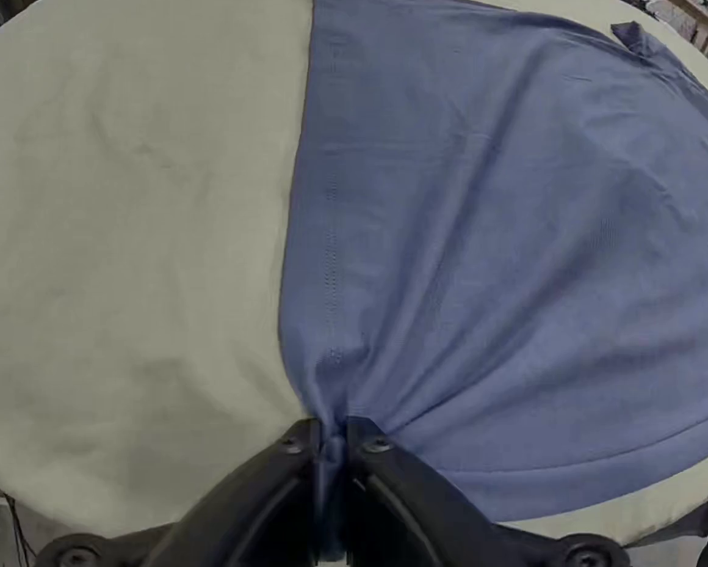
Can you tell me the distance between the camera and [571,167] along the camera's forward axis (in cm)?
18.9

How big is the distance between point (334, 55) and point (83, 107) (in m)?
0.198

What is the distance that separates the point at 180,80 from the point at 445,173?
7.58 inches

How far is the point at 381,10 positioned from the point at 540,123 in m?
0.197

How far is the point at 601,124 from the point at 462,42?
144 mm

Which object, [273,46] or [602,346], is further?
[273,46]

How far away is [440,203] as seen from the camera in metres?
0.173

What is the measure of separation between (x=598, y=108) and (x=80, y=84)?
43.3cm

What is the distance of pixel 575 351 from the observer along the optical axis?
0.164 m

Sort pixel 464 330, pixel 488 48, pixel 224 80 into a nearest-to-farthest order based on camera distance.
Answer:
pixel 464 330
pixel 224 80
pixel 488 48

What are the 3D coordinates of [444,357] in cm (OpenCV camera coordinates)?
(4.2, 3.4, 15.7)

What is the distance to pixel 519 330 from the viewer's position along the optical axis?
166 mm

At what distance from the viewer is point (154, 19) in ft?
0.816

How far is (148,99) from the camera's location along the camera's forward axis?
19.0 cm

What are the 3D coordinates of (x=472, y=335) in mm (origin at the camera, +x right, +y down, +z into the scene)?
(57, 25, 160)

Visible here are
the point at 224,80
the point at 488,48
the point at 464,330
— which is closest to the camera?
the point at 464,330

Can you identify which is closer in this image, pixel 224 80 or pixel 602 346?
pixel 602 346

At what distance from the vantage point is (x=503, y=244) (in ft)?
0.577

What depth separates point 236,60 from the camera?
0.691ft

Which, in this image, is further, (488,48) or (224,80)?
(488,48)

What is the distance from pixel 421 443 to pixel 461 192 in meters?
0.127

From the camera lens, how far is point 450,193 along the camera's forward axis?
175mm

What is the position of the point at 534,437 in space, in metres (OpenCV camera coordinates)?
(0.095, 0.080, 0.156)
